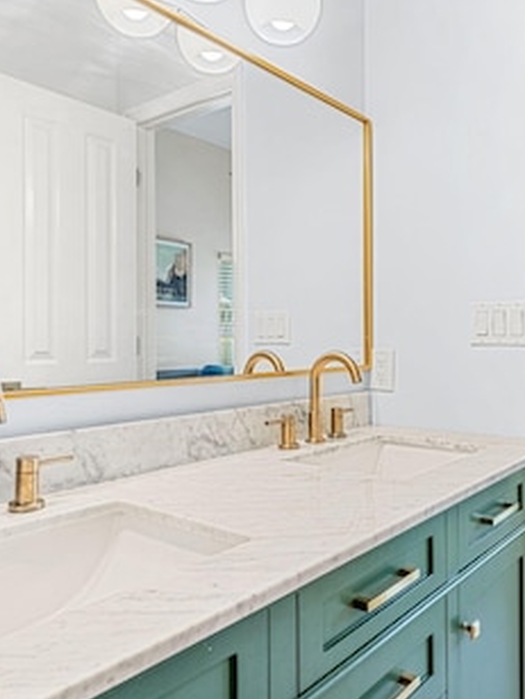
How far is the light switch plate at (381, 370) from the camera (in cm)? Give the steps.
Edges: (383, 348), (382, 392)
Real size ≈ 13.4 cm
Size in pixels = √((383 − 382)² + (392 − 348)²) = 44 px
Focal length ≈ 650 px
Distance from the camera = focal length × real size ÷ size in pixels = 650 × 13.4 ÷ 44 = 198.0 cm
